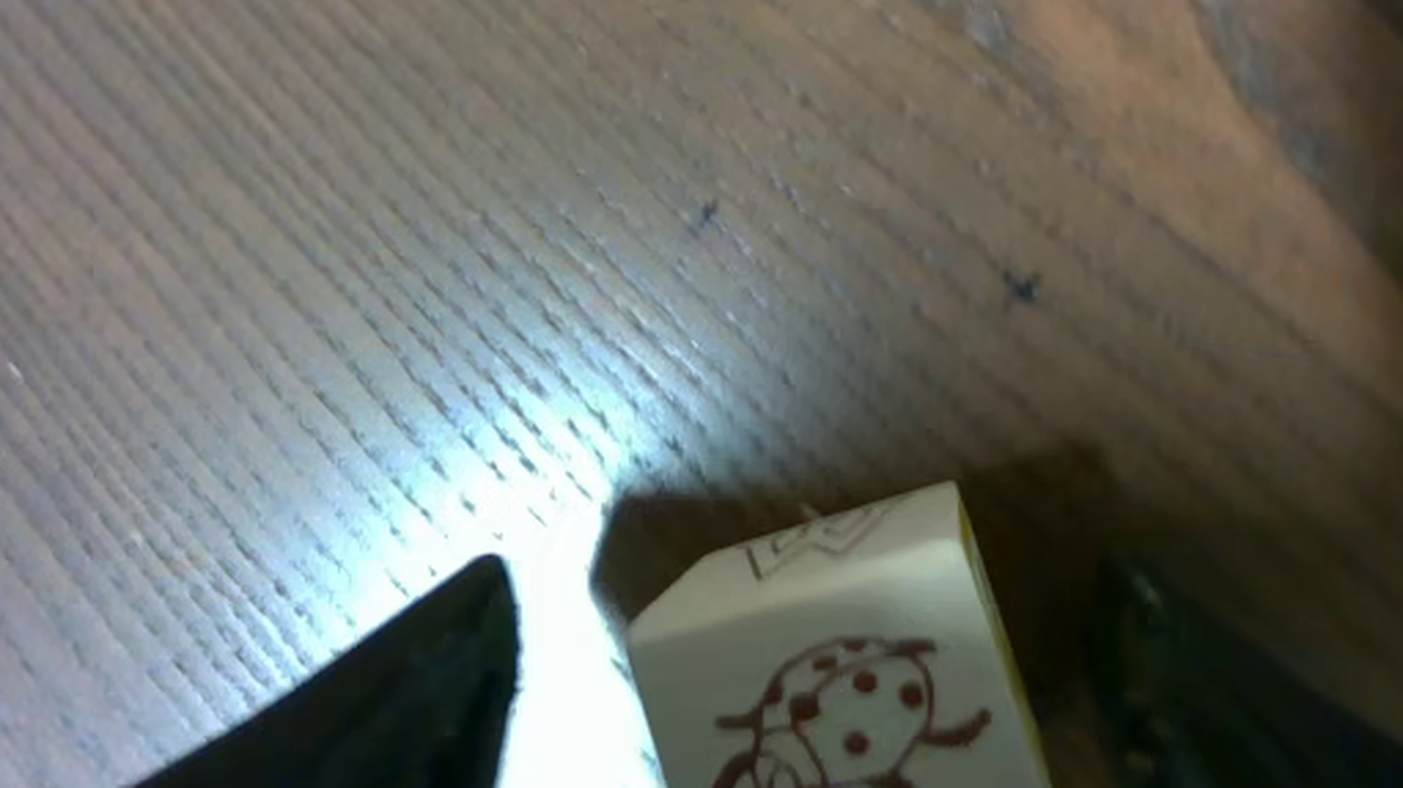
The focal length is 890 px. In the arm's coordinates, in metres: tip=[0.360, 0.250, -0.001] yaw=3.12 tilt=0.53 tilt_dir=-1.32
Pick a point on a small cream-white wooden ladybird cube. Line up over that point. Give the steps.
Small cream-white wooden ladybird cube: pixel (830, 687)
Spot straight below the gripper: (785, 630)
Gap right in the image ≈ 0.007 m
Gap up in the image ≈ 0.001 m
Image right, in the arm's axes = (cos(yaw), sin(yaw)) = (cos(3.12), sin(3.12)) = (-1.000, 0.022)
Image up, in the arm's axes = (-sin(yaw), cos(yaw)) = (-0.022, -1.000)
Move = gap right · image right + gap up · image up = 0.007 · (-1.000, 0.022) + 0.001 · (-0.022, -1.000) = (-0.007, -0.001) m
Goal = tip + move = (0.360, 0.250) + (-0.007, -0.001) = (0.353, 0.249) m
Length of the move = √((-0.007)² + (-0.001)²) = 0.007 m
Lined up before moving (within 0.02 m)? 0.007 < 0.02, so yes
